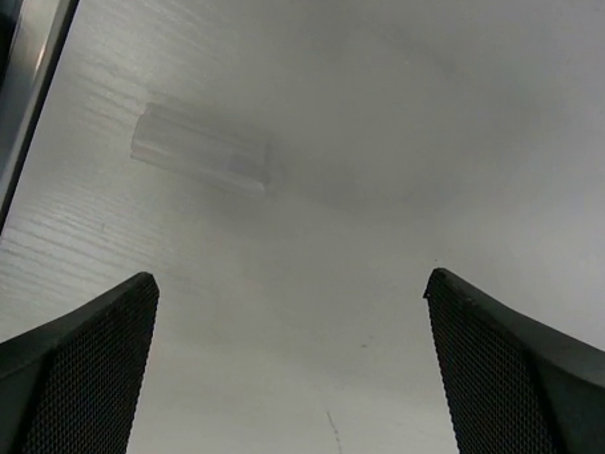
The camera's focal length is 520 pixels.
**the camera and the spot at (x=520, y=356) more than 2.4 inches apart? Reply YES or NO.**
YES

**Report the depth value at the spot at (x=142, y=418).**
23.3 centimeters

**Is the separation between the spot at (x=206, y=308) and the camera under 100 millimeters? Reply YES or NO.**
NO

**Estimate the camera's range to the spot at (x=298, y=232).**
18.3 centimeters

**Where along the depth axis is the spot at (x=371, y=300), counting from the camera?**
20.2 centimeters

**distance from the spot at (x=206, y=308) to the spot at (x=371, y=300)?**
6.3 centimeters

